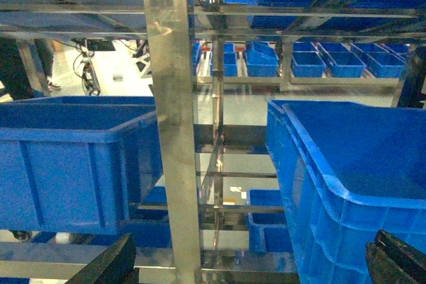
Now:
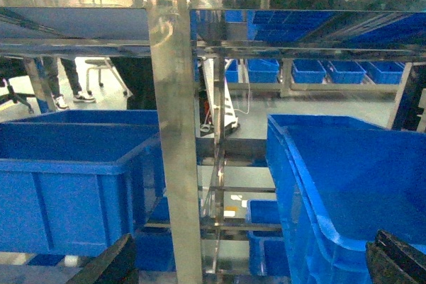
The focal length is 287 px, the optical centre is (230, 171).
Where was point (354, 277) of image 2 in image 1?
[363, 237]
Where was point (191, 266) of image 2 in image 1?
[188, 239]
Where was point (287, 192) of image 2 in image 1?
[289, 169]
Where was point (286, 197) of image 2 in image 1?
[288, 174]
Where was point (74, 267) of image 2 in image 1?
[65, 244]
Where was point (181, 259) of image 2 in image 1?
[178, 230]
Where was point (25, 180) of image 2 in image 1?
[13, 149]
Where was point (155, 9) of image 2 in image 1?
out of view
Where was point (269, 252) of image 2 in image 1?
[270, 240]
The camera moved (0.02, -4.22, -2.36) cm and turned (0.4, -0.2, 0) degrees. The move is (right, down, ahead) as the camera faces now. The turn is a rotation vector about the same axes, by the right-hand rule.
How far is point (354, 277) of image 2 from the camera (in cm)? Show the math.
Match in image 1: (363, 237)
Lens distortion: small
Corrected for the turn = (363, 237) rotated by (-0.4, 0.2, 0) degrees = (364, 239)
Disparity in y = 239 - 277 = -38 px
Pixels from centre = 239 - 171 = 68 px
Depth = (focal length · move down - pixels from centre · move ahead) / disparity = (287 · (-4.22) - 68 · (-2.36)) / (-38) = (-1211.14 - (-160.48)) / (-38) = -1050.66 / (-38) = 27.6 cm
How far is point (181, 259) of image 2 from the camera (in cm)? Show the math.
Match in image 1: (178, 230)
Lens distortion: small
Corrected for the turn = (178, 230) rotated by (-0.4, 0.2, 0) degrees = (179, 232)
Disparity in y = 232 - 259 = -27 px
Pixels from centre = 232 - 171 = 61 px
Depth = (focal length · move down - pixels from centre · move ahead) / disparity = (287 · (-4.22) - 61 · (-2.36)) / (-27) = (-1211.14 - (-143.96)) / (-27) = -1067.18 / (-27) = 39.5 cm
